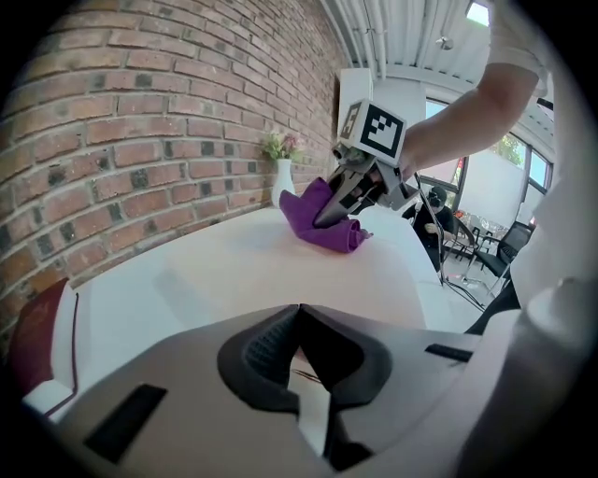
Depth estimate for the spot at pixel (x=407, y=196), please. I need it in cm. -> approx. 19.5 cm
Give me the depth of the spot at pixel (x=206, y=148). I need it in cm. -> approx. 32.8 cm
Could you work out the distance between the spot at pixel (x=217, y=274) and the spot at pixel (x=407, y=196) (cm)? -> approx. 34.6 cm
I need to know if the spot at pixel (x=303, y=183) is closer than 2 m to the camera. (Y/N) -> Y
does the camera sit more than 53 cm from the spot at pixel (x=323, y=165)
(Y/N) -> Y
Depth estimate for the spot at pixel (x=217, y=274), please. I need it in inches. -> approx. 8.7 in
